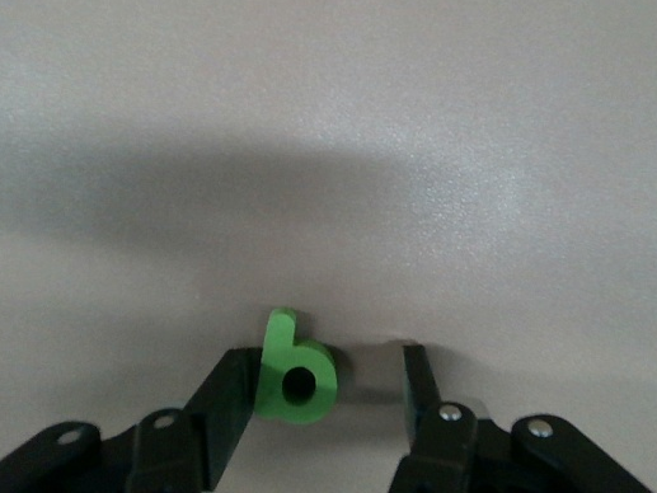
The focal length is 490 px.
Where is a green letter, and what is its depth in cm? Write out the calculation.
Pixel: (317, 364)
Edge pixels: (261, 362), (336, 372)
Size in pixels = sqrt((336 - 261)^2 + (372 - 362)^2) = 76 px
Physical size ≈ 2.2 cm
Depth = focal length * physical size / size in pixels = 490 * 2.2 / 76 = 14.2 cm
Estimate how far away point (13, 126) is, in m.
0.147
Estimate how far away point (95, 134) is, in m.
0.148
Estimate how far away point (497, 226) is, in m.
0.154
